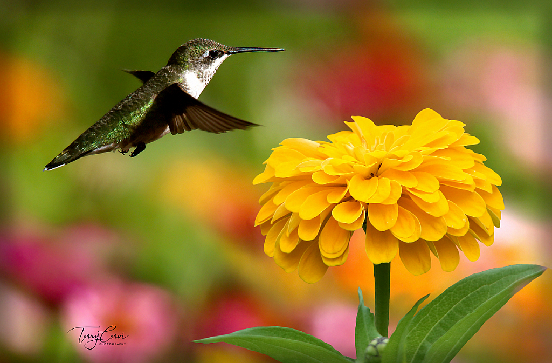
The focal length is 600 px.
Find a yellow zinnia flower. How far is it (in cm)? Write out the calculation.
Pixel: (381, 195)
Opposite edges: (260, 210), (501, 182)
Size in the image = sqrt((501 - 260)^2 + (210 - 182)^2) = 243 px
True size ≈ 7.1 cm
Distance from the camera = focal length * true size / size in the image = 600 * 7.1 / 243 = 17.5 cm
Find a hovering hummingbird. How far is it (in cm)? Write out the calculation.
Pixel: (161, 105)
Opposite edges: (44, 169), (281, 48)
Size in the image = sqrt((281 - 44)^2 + (169 - 48)^2) = 266 px
True size ≈ 10.2 cm
Distance from the camera = focal length * true size / size in the image = 600 * 10.2 / 266 = 23.0 cm
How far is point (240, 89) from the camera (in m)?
0.314
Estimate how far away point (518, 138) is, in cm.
31.6
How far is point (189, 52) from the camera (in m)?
0.230
